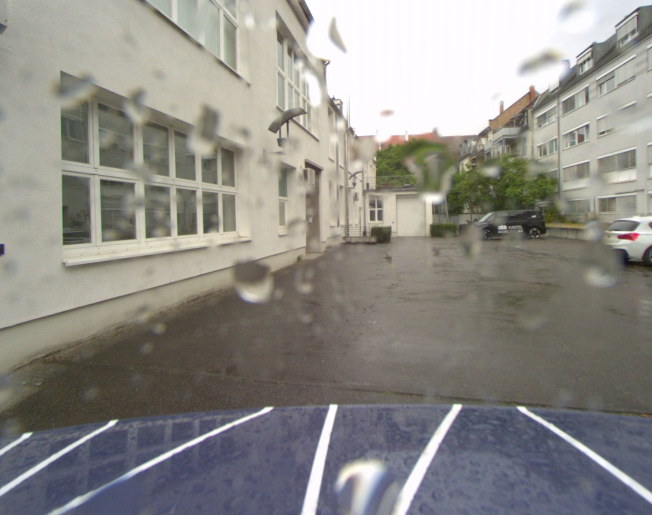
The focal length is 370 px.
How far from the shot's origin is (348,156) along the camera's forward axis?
25187 millimetres

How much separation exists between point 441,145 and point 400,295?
71.9m

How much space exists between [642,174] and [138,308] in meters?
29.8

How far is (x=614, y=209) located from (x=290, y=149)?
1158 inches

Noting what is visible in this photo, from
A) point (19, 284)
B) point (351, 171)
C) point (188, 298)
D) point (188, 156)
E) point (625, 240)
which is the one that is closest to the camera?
point (19, 284)

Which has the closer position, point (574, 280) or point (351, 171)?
point (574, 280)

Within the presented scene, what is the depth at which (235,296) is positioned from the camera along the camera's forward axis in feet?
25.3

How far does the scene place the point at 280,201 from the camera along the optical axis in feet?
37.1

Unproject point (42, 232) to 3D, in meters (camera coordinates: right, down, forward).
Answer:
(-2.95, -0.27, 3.88)

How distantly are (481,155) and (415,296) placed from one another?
55.3 meters

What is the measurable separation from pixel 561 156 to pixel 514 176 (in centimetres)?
484

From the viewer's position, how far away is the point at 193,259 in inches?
257

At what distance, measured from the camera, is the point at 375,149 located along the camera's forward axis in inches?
2843

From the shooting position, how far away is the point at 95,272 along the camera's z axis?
15.3ft

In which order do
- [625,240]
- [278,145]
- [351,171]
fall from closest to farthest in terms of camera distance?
[278,145]
[625,240]
[351,171]

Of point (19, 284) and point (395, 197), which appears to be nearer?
point (19, 284)

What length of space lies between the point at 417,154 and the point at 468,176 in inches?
992

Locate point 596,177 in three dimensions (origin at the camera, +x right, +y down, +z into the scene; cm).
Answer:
(2135, -630, 2786)

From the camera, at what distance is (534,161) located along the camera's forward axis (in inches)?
1310

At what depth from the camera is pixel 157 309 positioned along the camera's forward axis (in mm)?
5719

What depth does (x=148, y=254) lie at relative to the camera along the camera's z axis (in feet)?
19.2

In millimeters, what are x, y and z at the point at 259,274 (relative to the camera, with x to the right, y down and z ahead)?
(-1642, 405, 9270)
